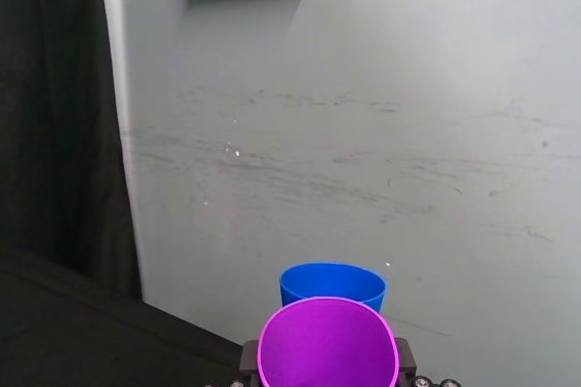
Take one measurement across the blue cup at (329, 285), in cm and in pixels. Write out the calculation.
Real size ~ 6.3 cm
Edge pixels: (279, 282), (386, 289)
Apparent size = sqrt((386 - 279)**2 + (289 - 282)**2) = 107 px
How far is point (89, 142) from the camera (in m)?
0.854
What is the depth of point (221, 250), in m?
0.868
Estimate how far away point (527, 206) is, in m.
0.525
